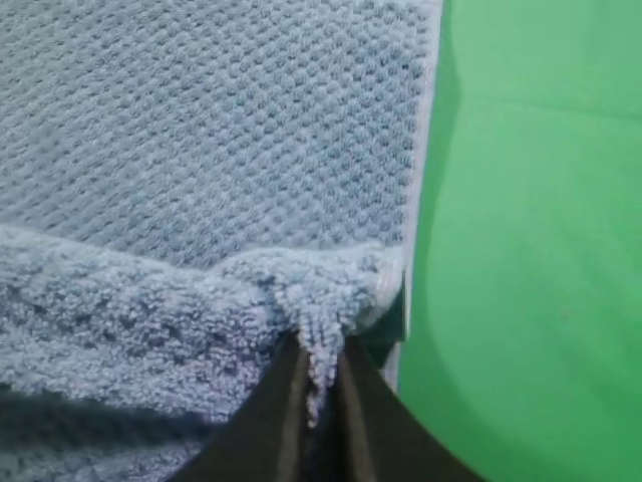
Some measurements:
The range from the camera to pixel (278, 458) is 7 centimeters.
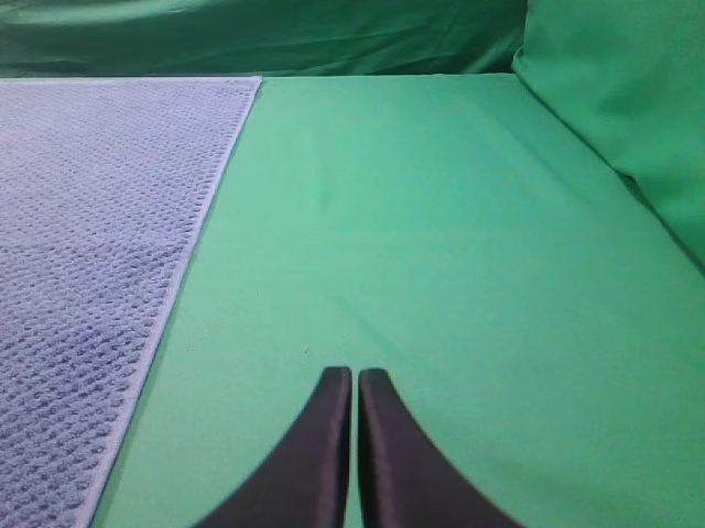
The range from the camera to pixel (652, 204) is 41 centimeters.
